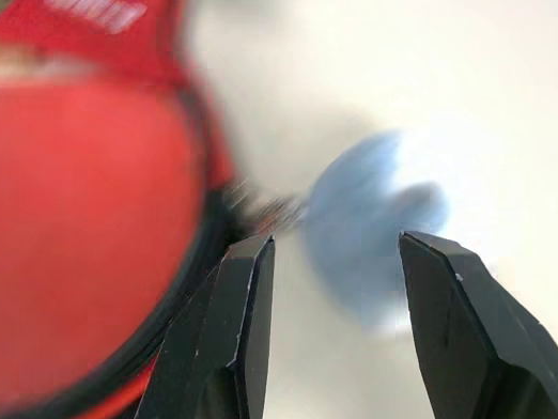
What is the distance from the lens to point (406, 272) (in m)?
0.098

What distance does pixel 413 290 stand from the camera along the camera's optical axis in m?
0.092

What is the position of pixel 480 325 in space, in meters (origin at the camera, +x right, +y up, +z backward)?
(0.031, -0.018, -0.063)

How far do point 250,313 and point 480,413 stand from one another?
39 millimetres

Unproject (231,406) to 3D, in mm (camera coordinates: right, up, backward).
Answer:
(-7, -29, -62)

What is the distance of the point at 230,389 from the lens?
0.061m

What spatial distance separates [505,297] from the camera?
0.067 meters

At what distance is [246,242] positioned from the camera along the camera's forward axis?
3.50 inches

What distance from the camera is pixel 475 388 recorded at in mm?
64

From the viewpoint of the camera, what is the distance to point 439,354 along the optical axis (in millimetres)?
75

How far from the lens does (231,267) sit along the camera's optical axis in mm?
75

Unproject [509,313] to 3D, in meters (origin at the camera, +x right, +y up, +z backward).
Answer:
(0.036, -0.016, -0.065)

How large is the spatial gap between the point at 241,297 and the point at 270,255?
0.021 meters

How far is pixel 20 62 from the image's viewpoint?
19.0 centimetres
